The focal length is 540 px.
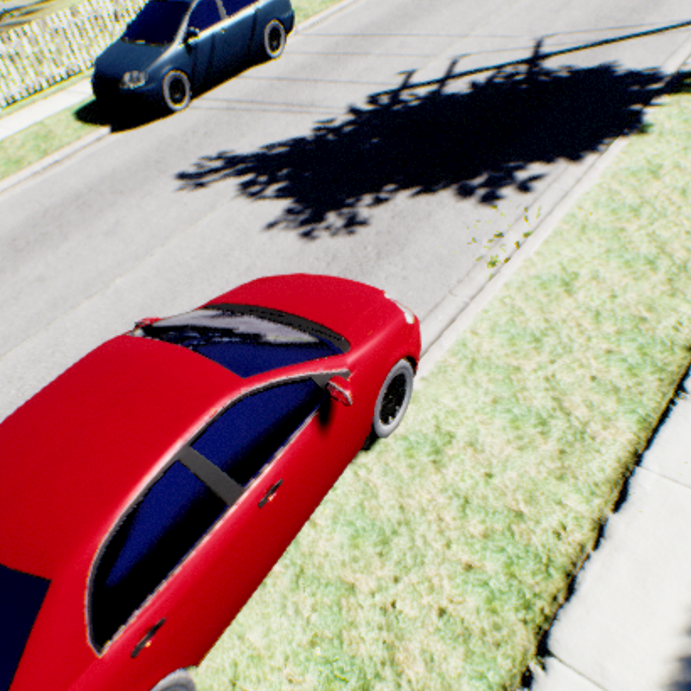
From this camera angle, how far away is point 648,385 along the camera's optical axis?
4994mm

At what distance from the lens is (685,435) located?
457cm

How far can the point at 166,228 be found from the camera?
325 inches

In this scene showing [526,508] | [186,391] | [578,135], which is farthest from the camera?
[578,135]

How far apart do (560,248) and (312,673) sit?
536cm

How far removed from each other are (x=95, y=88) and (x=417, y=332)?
9999 mm

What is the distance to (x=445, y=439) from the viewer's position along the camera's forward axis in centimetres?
476

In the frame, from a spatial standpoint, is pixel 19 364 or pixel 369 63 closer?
pixel 19 364

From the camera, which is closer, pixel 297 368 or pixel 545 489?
pixel 297 368

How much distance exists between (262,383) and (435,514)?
1.83 meters

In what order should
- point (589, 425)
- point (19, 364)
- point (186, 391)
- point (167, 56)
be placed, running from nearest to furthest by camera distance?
point (186, 391) < point (589, 425) < point (19, 364) < point (167, 56)

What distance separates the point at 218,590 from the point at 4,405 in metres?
4.13

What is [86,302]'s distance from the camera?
7.06 m

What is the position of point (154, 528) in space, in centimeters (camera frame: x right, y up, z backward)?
(-107, -102, -284)

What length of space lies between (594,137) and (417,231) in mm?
3448

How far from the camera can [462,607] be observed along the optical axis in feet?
12.0

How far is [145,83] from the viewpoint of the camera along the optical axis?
10964mm

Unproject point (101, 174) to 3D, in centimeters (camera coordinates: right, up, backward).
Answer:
(-441, 301, -995)

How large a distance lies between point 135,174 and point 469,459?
26.5 ft

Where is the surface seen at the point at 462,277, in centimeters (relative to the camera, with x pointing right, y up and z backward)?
(137, 76, -663)

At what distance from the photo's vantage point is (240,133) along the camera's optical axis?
412 inches

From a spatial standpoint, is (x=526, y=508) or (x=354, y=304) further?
(x=354, y=304)

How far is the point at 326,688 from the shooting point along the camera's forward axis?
332cm
